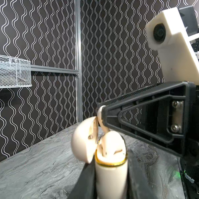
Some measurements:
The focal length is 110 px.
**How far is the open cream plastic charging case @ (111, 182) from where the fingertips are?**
29 millimeters

